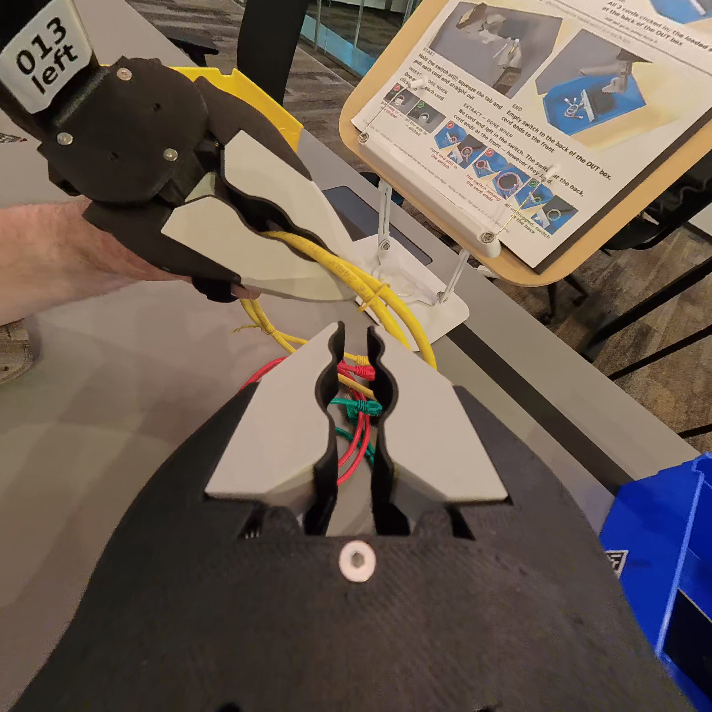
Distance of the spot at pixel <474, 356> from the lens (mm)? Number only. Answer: 449
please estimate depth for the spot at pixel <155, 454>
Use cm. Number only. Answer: 28.5
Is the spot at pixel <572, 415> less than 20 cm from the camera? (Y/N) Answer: N.
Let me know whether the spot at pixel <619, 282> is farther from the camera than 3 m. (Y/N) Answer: N.
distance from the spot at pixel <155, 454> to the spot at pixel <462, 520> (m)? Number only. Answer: 0.315
